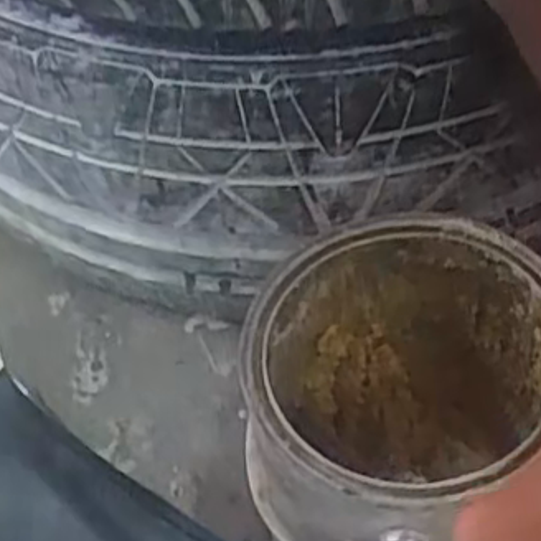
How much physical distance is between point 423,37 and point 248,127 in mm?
102

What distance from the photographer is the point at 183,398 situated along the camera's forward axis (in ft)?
2.261

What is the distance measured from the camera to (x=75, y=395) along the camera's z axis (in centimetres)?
68.9

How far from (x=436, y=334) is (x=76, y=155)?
0.775ft

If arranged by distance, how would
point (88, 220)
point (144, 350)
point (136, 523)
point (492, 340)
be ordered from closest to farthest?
point (136, 523), point (492, 340), point (88, 220), point (144, 350)

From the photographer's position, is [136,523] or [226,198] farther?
[226,198]

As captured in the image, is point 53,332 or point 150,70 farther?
point 53,332

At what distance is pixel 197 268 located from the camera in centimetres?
64.4

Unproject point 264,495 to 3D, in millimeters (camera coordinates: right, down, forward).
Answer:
(-3, 120, 526)

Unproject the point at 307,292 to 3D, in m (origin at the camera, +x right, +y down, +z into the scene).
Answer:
(0.020, 0.012, 0.532)

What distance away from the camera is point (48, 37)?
0.545 metres

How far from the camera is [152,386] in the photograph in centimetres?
69.2

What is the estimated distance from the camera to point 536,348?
53.8cm

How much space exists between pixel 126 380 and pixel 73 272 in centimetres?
8.6

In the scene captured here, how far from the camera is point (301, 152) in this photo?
0.551 meters

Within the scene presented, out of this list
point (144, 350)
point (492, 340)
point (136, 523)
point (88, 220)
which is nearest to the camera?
point (136, 523)

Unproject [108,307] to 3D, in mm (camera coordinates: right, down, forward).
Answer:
(-118, 27, 724)

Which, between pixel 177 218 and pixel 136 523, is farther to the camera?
pixel 177 218

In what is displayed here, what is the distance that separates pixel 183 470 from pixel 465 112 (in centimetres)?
29.2

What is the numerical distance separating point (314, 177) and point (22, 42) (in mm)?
175

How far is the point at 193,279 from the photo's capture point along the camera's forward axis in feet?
2.151

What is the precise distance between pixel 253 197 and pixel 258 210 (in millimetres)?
11

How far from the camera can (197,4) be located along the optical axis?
492mm
